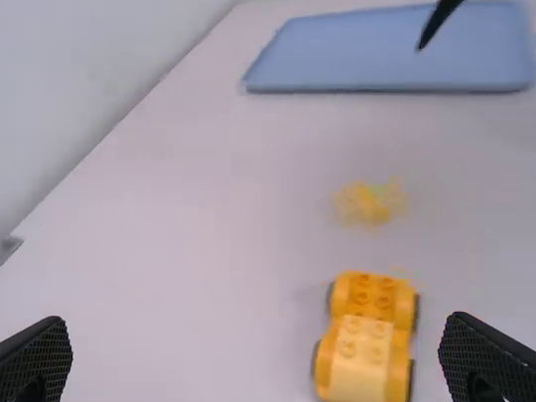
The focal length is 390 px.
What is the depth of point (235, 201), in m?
0.413
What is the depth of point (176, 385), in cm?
28.1
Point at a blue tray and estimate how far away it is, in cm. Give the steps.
Pixel: (385, 48)
Edges: (265, 46), (534, 45)
Span in the image = sqrt((534 - 265)^2 + (46 - 45)^2) = 269 px
Physical span ≈ 39.4 cm
Distance = focal length * physical span / span in the image = 390 * 39.4 / 269 = 57.1 cm
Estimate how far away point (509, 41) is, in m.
0.520
